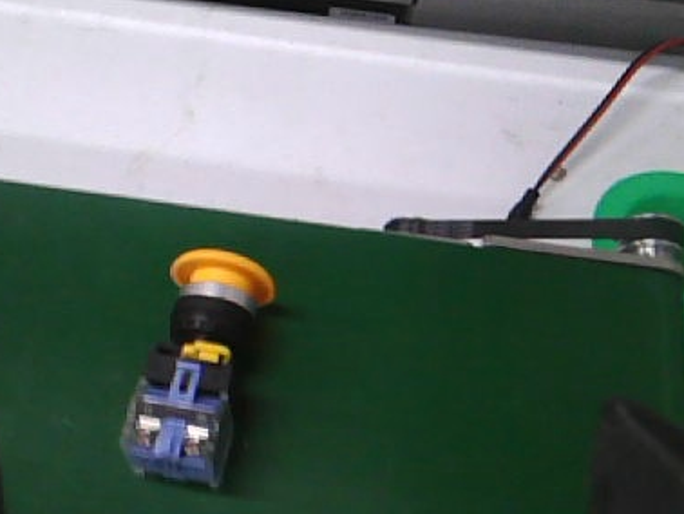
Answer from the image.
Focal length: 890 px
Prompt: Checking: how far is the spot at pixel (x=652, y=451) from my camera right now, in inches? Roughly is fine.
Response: 4 inches

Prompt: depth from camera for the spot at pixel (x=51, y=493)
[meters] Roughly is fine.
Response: 0.30 meters

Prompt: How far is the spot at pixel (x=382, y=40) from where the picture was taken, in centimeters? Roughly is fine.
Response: 50 centimeters

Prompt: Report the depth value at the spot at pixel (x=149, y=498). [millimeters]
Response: 297 millimeters

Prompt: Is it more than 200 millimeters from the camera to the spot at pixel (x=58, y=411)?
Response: yes

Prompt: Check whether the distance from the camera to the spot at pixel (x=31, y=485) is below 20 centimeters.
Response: no

